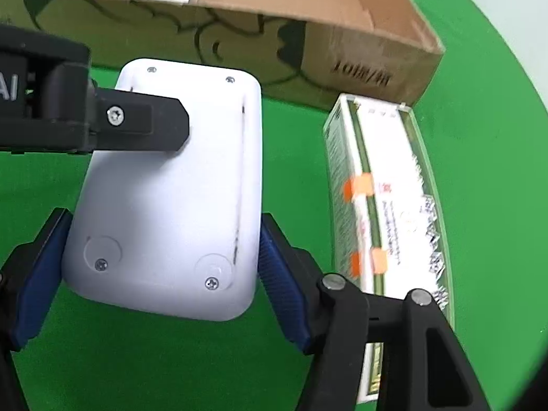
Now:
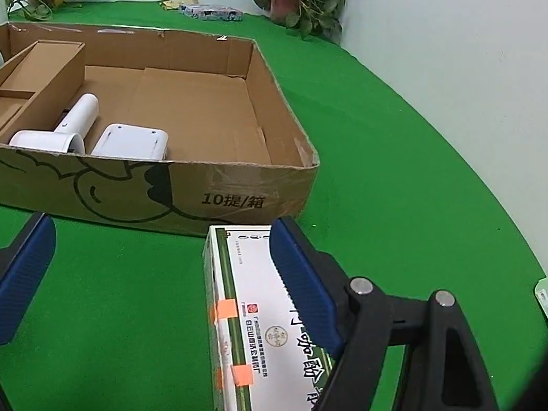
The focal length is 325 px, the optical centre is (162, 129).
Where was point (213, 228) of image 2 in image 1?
[343, 98]
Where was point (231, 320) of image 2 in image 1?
[369, 198]
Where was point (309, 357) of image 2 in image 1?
[434, 250]
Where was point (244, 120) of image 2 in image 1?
[349, 2]
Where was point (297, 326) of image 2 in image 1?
[425, 214]
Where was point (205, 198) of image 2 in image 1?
[335, 65]
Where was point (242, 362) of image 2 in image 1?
[378, 246]
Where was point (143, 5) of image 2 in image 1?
out of view
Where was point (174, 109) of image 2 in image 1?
out of view
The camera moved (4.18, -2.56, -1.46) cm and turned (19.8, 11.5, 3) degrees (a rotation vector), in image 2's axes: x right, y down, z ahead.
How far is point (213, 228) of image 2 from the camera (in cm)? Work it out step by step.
Same point in image 1: (343, 98)
Lens distortion: too large to triangulate
Estimated depth: about 21.2 cm
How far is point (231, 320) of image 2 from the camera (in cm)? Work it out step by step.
Same point in image 1: (369, 198)
Lens distortion: too large to triangulate
Estimated depth: about 15.0 cm
